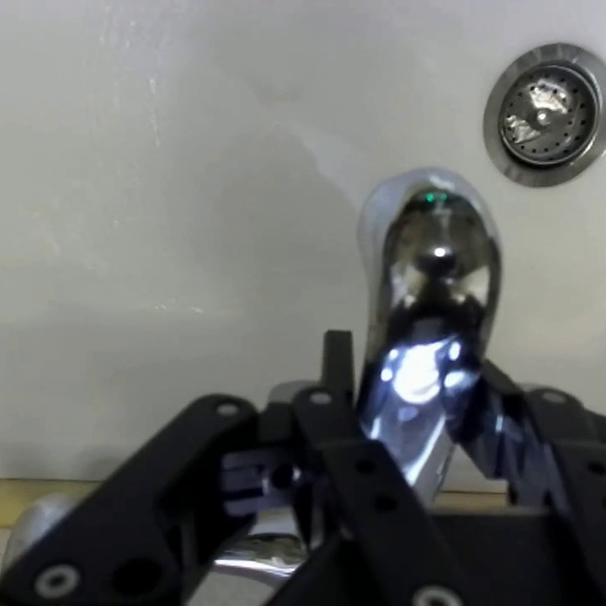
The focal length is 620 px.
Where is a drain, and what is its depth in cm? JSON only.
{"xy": [549, 114], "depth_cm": 50.0}
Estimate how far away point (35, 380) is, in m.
0.427
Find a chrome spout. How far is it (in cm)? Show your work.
Pixel: (426, 228)
Opposite edges: (368, 335), (489, 335)
Size in the image = 489 - 368 = 121 px
True size ≈ 2.8 cm
Depth = focal length × true size / size in the image = 620 × 2.8 / 121 = 14.3 cm
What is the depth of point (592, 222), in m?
0.532
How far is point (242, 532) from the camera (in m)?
0.122
